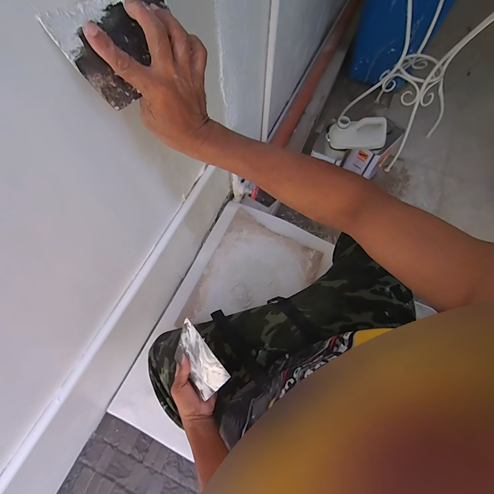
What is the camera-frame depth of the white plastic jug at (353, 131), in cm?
87.1
